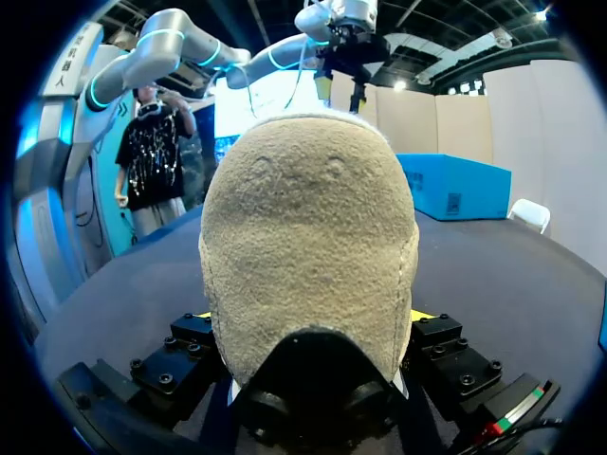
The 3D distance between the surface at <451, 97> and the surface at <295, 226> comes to 2763 mm.
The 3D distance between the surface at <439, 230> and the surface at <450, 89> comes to 4209 mm.
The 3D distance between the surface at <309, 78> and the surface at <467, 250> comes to 1927 mm.
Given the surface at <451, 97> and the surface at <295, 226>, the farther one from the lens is the surface at <451, 97>.
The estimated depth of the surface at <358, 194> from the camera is 51 mm.
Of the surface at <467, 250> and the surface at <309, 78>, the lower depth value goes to the surface at <467, 250>.
